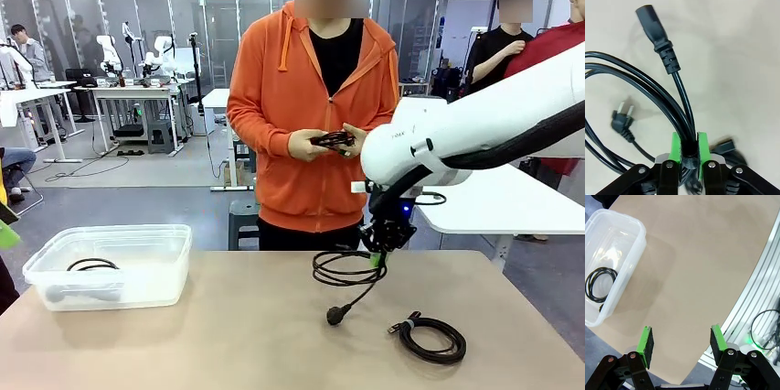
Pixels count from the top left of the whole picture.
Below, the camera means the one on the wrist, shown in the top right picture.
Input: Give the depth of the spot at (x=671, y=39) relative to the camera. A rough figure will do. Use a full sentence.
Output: The range from the camera to the spot at (x=671, y=39) is 24 centimetres.
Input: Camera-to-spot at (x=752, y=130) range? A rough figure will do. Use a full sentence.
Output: Looking through the camera, the spot at (x=752, y=130) is about 27 centimetres away.
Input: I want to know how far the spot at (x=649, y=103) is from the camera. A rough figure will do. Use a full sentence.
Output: The z-distance from the camera to the spot at (x=649, y=103) is 27 centimetres.
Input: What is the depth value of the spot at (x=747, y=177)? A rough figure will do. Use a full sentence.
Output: Along the camera's viewing axis, the spot at (x=747, y=177) is 9 centimetres out.
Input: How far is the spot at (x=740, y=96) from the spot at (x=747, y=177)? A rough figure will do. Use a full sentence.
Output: The spot at (x=747, y=177) lies at a distance from the spot at (x=740, y=96) of about 18 centimetres.
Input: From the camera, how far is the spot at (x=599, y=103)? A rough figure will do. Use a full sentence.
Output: The spot at (x=599, y=103) lies at roughly 28 centimetres from the camera.
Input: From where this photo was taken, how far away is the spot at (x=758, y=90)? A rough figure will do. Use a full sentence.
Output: The spot at (x=758, y=90) lies at roughly 25 centimetres from the camera.
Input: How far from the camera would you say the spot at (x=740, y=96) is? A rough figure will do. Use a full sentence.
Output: Looking through the camera, the spot at (x=740, y=96) is about 25 centimetres away.
